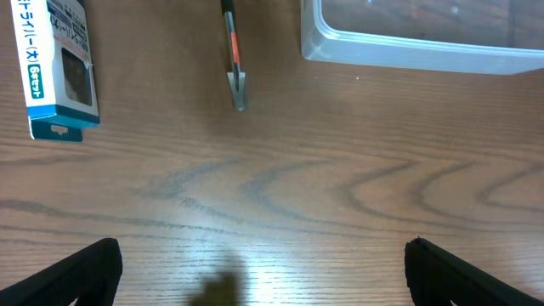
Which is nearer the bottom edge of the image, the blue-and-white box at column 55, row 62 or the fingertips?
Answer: the fingertips
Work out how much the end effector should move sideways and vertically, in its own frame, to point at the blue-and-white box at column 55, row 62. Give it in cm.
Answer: 17.8 to the left, 4.1 up
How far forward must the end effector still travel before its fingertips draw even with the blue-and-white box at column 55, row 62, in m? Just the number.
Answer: 0.162
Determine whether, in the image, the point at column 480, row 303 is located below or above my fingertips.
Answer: below
